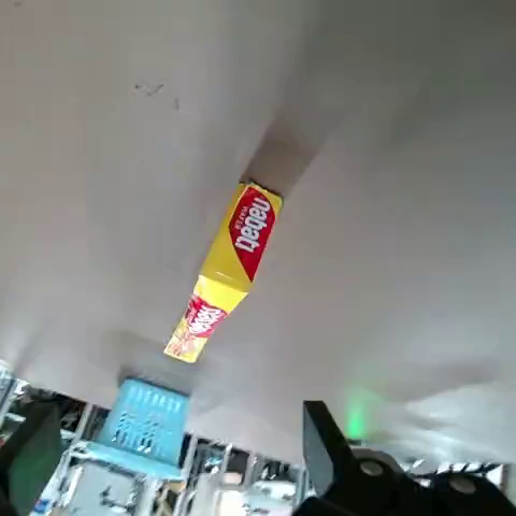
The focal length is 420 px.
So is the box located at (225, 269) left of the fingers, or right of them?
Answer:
right
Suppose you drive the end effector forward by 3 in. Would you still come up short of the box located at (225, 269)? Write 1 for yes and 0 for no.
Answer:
1
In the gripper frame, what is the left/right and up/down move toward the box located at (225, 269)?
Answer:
right 0.8 in, up 1.3 in
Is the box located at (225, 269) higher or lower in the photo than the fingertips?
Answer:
higher
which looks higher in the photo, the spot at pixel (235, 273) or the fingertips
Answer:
the spot at pixel (235, 273)
